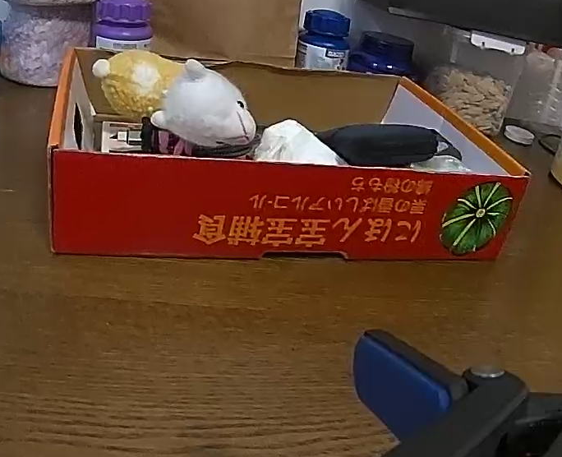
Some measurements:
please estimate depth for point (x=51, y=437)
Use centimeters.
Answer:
24.1 centimetres
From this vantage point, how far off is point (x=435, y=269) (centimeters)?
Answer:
42.8 centimetres
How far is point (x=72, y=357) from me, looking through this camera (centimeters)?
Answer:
28.7 centimetres
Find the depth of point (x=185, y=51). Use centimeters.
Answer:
65.8 centimetres
